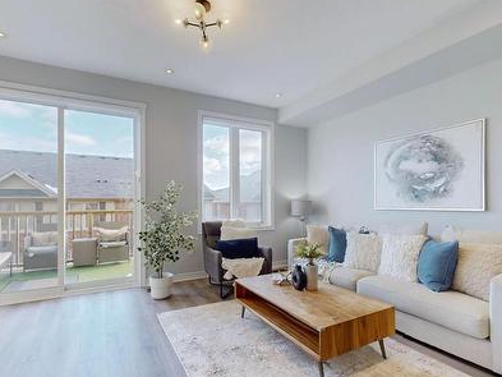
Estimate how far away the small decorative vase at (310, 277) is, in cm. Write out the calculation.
Opposite edges: (310, 264), (312, 291)
True size ≈ 23.5 cm
Size in the image = √((312 − 310)² + (291 − 264)²) = 27 px
Focal length ≈ 280 px
Depth = focal length × true size ÷ size in the image = 280 × 23.5 ÷ 27 = 243.7 cm
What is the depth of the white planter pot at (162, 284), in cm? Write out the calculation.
Opposite edges: (163, 272), (163, 299)
True size ≈ 33.4 cm
Size in the image = 299 − 272 = 27 px
Depth = focal length × true size ÷ size in the image = 280 × 33.4 ÷ 27 = 346.4 cm
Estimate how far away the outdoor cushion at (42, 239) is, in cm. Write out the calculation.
Opposite edges: (31, 238), (57, 237)
True size ≈ 33.5 cm
Size in the image = √((57 − 31)² + (238 − 237)²) = 26 px
Depth = focal length × true size ÷ size in the image = 280 × 33.5 ÷ 26 = 360.8 cm
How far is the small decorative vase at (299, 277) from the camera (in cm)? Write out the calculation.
Opposite edges: (299, 264), (299, 290)
True size ≈ 22.6 cm
Size in the image = 290 − 264 = 26 px
Depth = focal length × true size ÷ size in the image = 280 × 22.6 ÷ 26 = 243.4 cm
